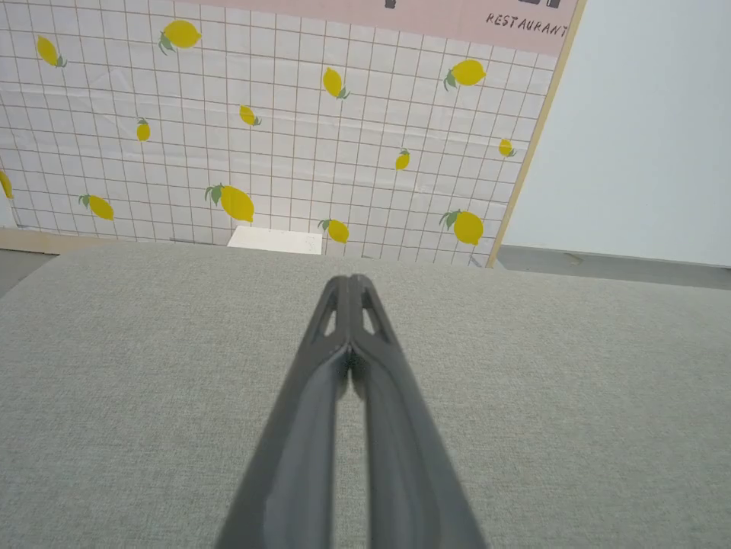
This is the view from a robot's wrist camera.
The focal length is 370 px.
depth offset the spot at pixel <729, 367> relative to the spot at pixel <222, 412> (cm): 12.6
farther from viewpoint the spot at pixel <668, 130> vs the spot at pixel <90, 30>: spot at pixel <668, 130>
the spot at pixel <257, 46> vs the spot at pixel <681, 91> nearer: spot at pixel <257, 46>
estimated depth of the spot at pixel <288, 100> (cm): 79.6
